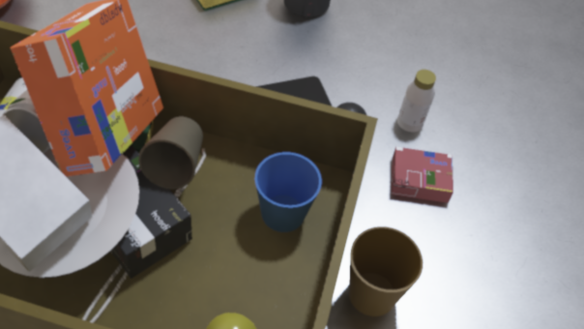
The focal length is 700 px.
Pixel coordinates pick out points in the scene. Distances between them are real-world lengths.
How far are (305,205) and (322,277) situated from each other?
0.10 m

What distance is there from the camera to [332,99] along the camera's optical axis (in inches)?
44.61

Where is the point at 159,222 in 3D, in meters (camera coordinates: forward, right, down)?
(0.887, -0.170, 0.073)

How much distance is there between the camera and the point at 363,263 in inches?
36.55

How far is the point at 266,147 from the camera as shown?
105.6cm

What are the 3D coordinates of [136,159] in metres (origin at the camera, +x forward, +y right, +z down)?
(0.941, -0.211, -0.007)

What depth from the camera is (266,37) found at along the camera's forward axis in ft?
3.95

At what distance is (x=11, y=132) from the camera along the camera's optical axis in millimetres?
811

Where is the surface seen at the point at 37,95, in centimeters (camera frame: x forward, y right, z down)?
(79.3, -29.5, -8.0)

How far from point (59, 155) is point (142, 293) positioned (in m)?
0.21

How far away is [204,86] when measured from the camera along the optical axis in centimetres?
98.2

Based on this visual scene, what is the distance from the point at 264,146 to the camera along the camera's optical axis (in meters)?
1.05

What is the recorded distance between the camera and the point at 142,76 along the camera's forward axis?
0.94 m

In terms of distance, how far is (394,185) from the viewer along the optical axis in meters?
1.01
